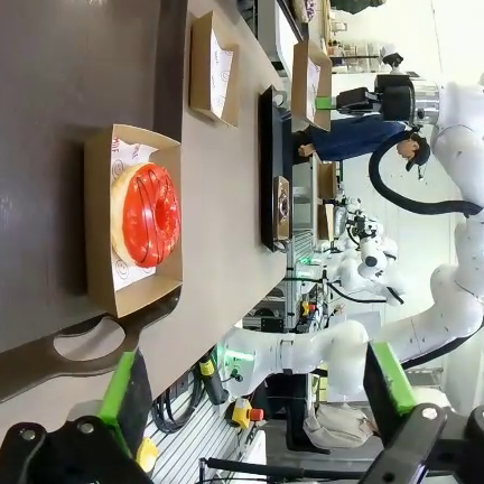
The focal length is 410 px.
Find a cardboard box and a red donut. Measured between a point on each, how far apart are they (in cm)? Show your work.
Cardboard box: at (147, 290), depth ≈ 35.0 cm
Red donut: at (145, 201), depth ≈ 32.7 cm
Gap across the image ≈ 8.0 cm
Depth gap = 35.0 - 32.7 = 2.3 cm
Total distance = √(gap across the image² + depth gap²) = √(8.0² + 2.3²) = 8.3 cm
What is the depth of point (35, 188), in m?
0.24
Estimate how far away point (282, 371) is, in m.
1.05
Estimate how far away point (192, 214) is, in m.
0.52
